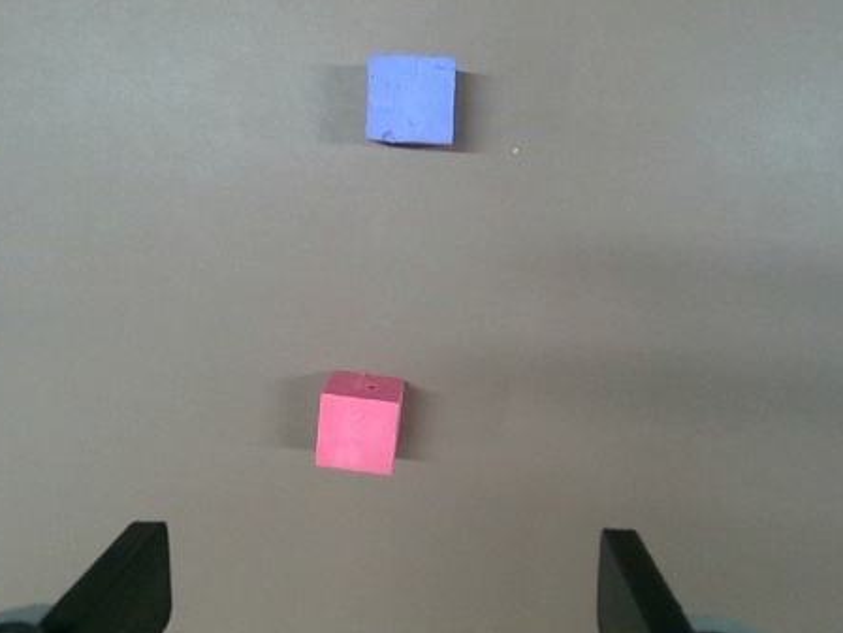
Operator: Would the fingertips overshoot the purple-blue cube at pixel (411, 98) if the gripper advanced 500 millimetres?
A: Yes
B: No
Robot: A
Operator: For moving the pinkish-red cube at pixel (362, 422) to the purple-blue cube at pixel (411, 98), state the direction in the image: up or down.
A: down
B: up
Robot: B
Operator: keeping the gripper still, which horizontal direction in the frame should the pinkish-red cube at pixel (362, 422) go to line up with it?
A: left
B: right
Robot: B
